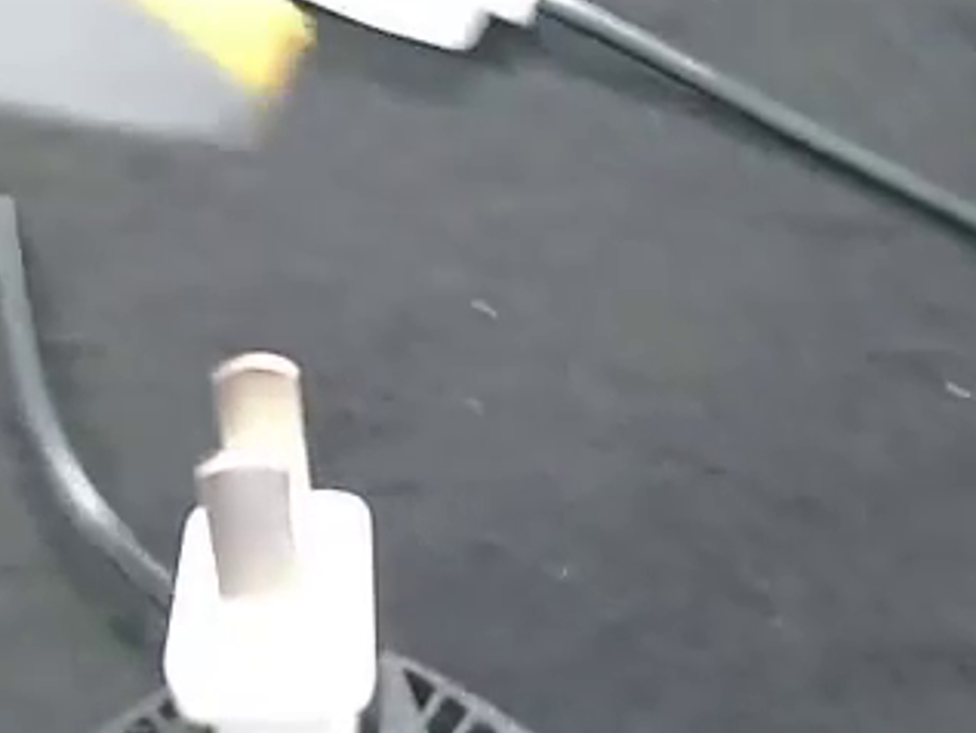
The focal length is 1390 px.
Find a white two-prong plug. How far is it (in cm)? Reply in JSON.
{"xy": [269, 614], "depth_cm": 11.2}
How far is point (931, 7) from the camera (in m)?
0.262
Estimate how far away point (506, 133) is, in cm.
24.1
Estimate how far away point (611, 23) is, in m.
0.249
